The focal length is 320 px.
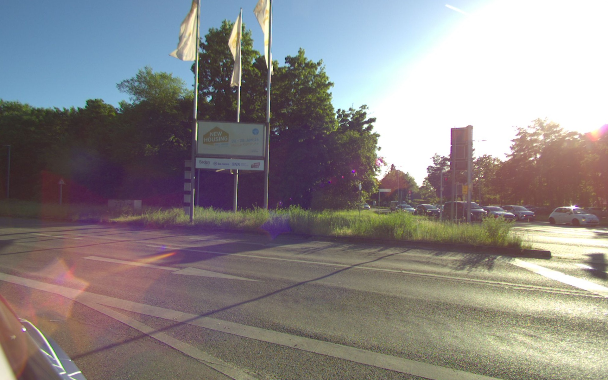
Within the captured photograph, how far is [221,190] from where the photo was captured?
33.3 m

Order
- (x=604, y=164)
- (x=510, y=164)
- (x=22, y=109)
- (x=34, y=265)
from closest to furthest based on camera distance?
(x=34, y=265) < (x=604, y=164) < (x=22, y=109) < (x=510, y=164)

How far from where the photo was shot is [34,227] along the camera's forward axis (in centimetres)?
1448

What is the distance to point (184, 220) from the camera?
1397cm

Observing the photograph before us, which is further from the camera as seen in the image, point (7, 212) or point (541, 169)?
point (541, 169)

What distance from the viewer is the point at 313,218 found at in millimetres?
11113

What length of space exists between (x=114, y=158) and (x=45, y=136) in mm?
22183

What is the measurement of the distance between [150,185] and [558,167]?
7095cm

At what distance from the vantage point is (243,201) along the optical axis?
108 ft

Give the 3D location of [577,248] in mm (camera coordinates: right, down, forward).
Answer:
(8339, 1741, 9474)

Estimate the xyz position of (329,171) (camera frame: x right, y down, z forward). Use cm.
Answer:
(376, -208, 3958)

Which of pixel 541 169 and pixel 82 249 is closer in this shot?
pixel 82 249

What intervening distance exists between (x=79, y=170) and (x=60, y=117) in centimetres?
2657

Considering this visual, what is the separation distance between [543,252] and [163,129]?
37.3 m

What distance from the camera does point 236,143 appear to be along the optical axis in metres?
14.1

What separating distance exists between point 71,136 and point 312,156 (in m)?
41.7

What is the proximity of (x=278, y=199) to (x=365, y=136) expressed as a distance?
11.3m

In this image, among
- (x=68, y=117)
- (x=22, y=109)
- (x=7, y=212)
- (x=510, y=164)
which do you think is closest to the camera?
(x=7, y=212)

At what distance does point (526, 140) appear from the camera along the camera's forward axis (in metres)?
68.6

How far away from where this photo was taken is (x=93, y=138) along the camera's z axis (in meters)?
44.9

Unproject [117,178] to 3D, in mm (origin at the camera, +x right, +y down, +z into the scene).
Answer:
(-23333, -1345, 40460)

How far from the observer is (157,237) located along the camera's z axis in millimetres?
11154
